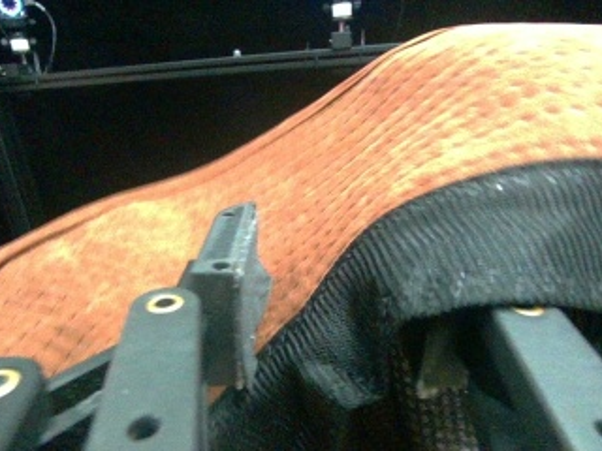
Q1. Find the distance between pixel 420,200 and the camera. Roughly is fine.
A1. approximately 10 centimetres

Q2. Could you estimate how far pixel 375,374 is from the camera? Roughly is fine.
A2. approximately 8 centimetres

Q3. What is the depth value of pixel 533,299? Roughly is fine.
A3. approximately 7 centimetres

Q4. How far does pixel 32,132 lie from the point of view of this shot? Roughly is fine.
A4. approximately 116 centimetres

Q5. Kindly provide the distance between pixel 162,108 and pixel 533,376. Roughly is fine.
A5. approximately 115 centimetres

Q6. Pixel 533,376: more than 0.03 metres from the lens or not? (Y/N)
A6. Y

